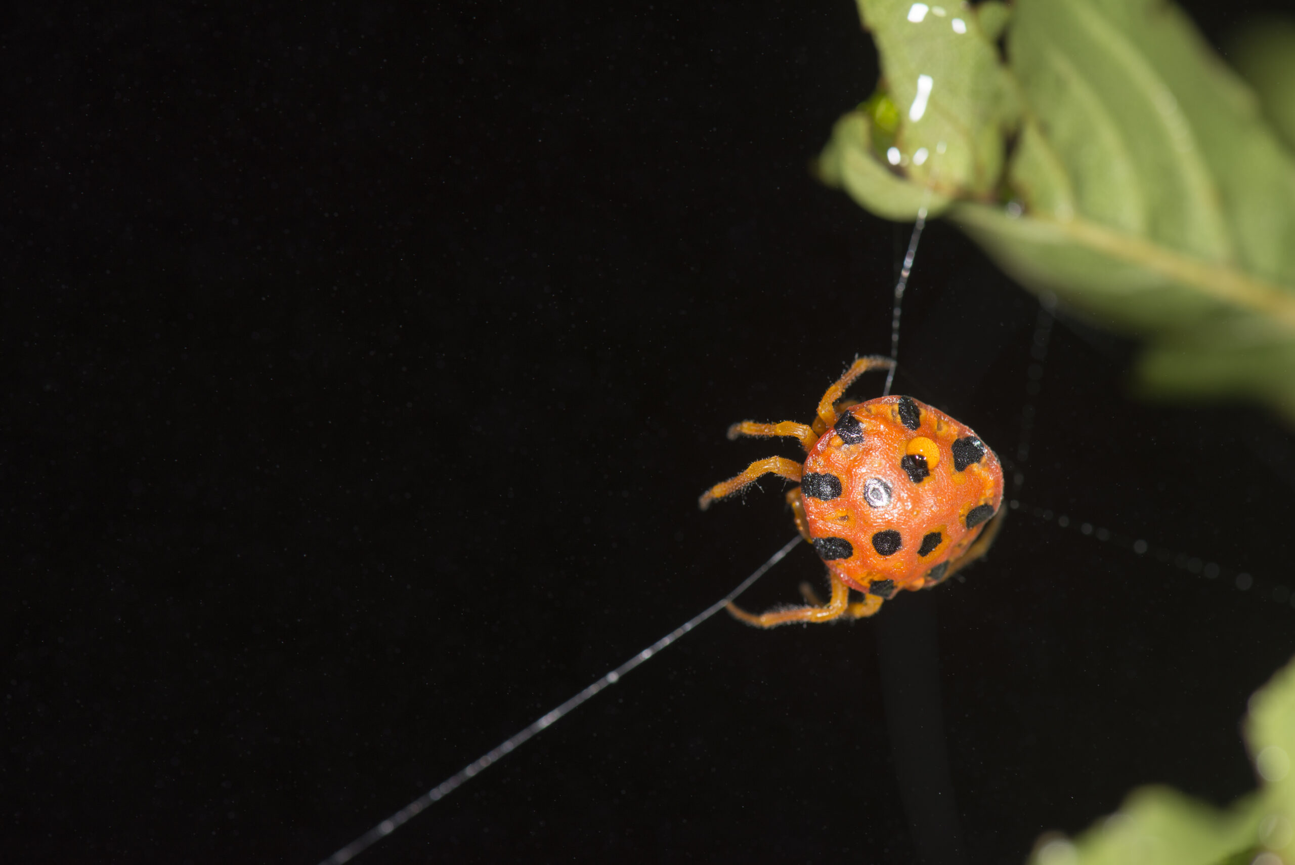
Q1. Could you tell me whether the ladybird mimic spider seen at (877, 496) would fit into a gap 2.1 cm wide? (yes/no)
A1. Yes.

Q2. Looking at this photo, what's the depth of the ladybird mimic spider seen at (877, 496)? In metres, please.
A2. Roughly 0.04 m.

